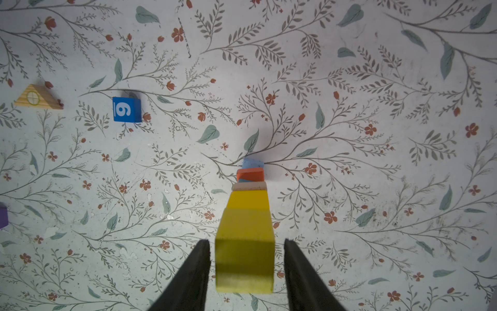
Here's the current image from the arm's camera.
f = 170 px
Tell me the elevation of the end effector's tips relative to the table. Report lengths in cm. roughly 15.7 centimeters
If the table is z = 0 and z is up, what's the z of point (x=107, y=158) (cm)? roughly 0.0 centimeters
